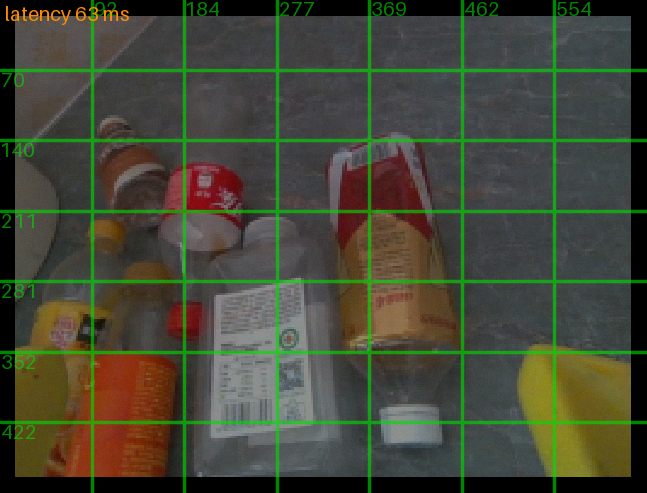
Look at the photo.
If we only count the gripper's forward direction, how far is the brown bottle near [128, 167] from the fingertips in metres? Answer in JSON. {"estimate_m": 0.281}
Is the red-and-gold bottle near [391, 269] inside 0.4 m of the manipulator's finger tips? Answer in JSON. {"estimate": true}
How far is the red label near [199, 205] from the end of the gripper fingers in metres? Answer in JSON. {"estimate_m": 0.250}
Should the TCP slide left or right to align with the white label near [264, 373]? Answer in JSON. {"estimate": "left"}
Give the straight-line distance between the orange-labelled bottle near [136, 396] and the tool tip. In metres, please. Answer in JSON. {"estimate_m": 0.220}
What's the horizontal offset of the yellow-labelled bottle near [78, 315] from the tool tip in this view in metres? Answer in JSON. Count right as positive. {"right_m": -0.153}
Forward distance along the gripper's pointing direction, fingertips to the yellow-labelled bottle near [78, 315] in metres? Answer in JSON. {"estimate_m": 0.184}
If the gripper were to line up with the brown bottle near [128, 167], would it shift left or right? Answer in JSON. {"estimate": "left"}
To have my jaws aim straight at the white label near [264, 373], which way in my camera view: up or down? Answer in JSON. {"estimate": "down"}
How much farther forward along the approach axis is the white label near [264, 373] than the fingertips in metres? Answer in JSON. {"estimate_m": 0.117}
